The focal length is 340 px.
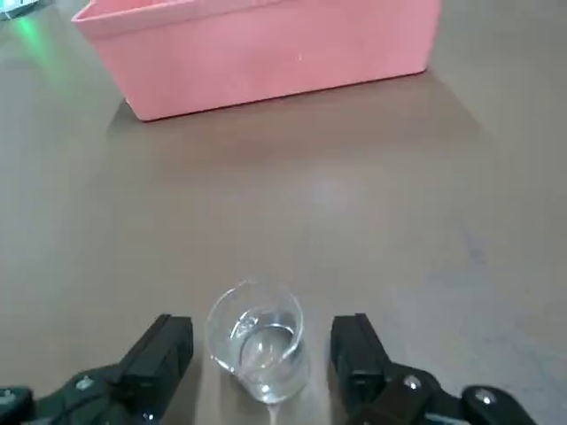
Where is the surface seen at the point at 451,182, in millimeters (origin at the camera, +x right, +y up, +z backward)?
(113, 23, -233)

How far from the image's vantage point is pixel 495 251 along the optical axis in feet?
0.631

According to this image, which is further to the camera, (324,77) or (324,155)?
(324,77)

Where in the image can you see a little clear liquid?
[267, 344]

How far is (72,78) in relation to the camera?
1.570ft

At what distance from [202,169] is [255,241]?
0.319 ft

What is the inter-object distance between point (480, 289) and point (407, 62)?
0.239 metres

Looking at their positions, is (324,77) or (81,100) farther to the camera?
(81,100)

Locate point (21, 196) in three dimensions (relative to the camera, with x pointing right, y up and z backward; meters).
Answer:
(-0.234, 0.018, -0.300)

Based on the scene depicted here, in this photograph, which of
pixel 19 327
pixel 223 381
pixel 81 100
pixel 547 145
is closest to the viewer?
pixel 223 381

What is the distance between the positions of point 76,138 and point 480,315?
0.391 m

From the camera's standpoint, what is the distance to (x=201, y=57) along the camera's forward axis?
0.306 metres

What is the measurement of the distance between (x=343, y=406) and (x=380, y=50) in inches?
11.67

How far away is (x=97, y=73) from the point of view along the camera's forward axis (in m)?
0.475

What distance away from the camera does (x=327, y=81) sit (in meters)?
0.336

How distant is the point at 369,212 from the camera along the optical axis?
0.742 ft

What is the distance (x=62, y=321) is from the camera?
0.670ft

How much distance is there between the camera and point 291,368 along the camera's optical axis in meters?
0.157
